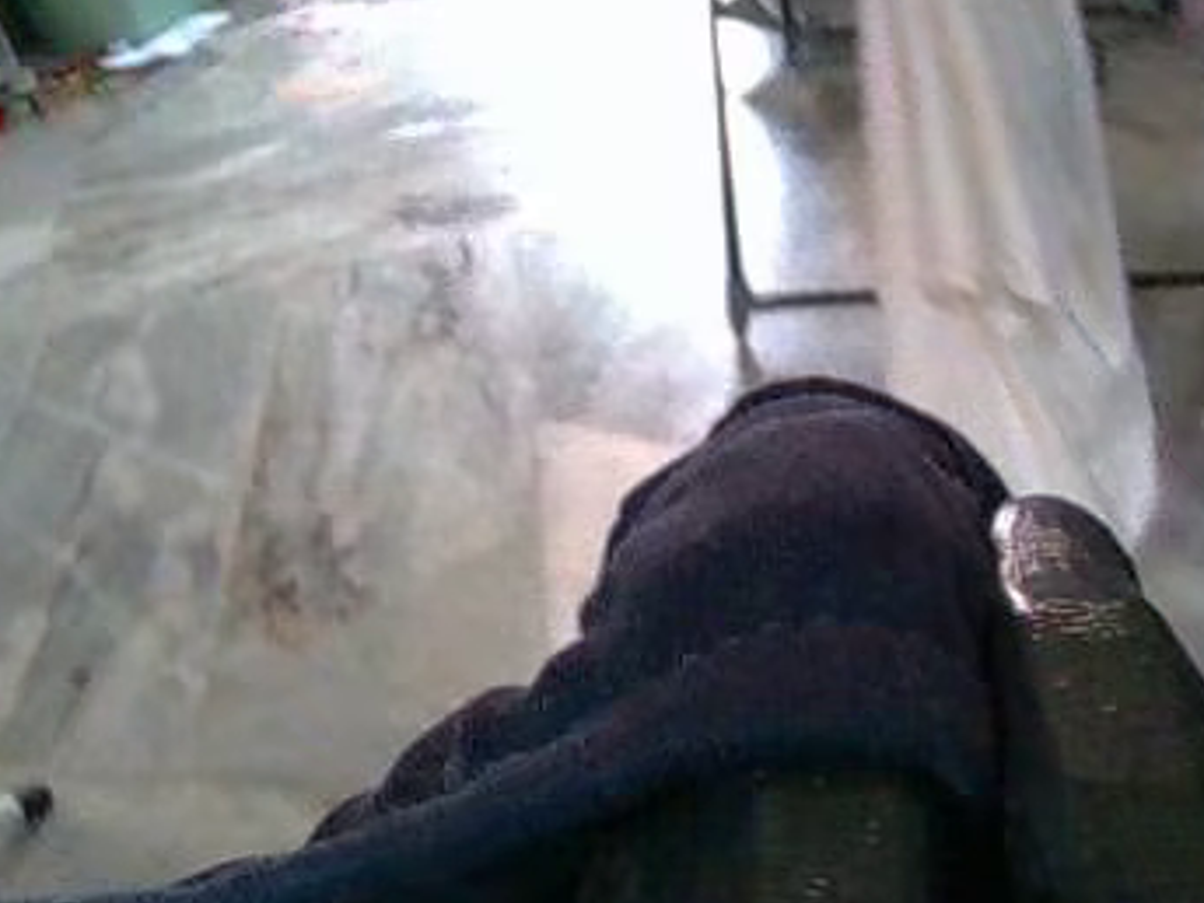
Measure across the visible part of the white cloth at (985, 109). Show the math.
Actual size: about 15.0 cm
Endpoints: (867, 116), (1094, 103)
Apparent size = sqrt((1094 - 867)^2 + (116 - 103)^2) = 227 px
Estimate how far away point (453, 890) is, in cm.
8.0
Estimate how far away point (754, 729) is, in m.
0.063
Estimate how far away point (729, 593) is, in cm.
7.1
